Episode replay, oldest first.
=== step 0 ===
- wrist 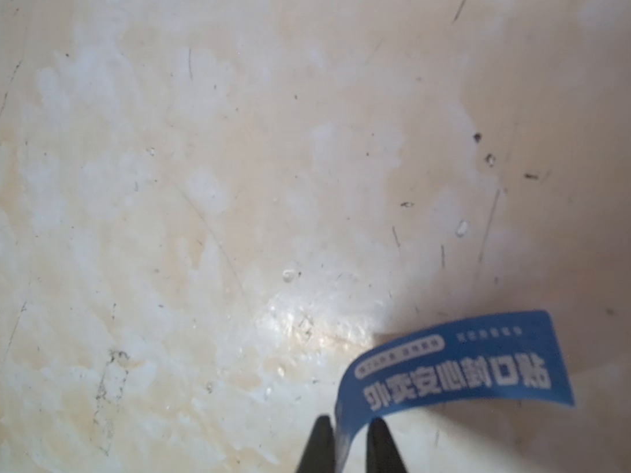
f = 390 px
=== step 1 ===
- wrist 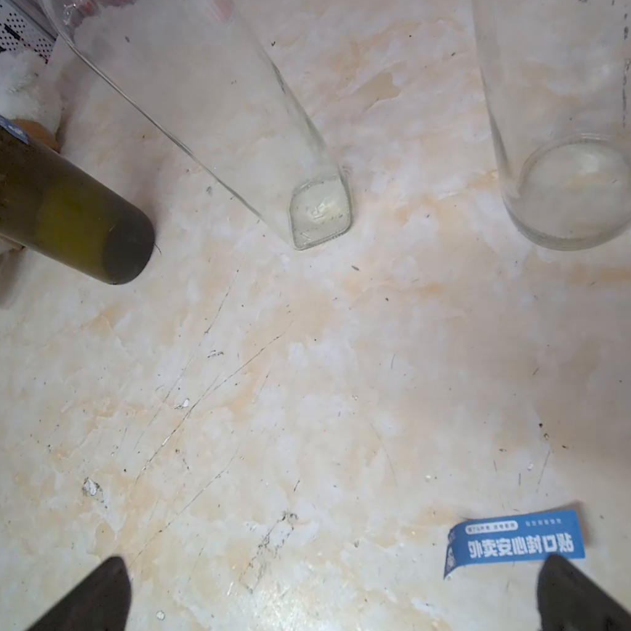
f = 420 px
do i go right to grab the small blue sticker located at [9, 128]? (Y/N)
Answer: N.
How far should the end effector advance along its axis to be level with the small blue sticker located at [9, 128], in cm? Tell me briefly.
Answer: About 27.4 centimetres.
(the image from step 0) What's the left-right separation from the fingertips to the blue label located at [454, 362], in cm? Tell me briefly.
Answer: It's 2.9 centimetres to the right.
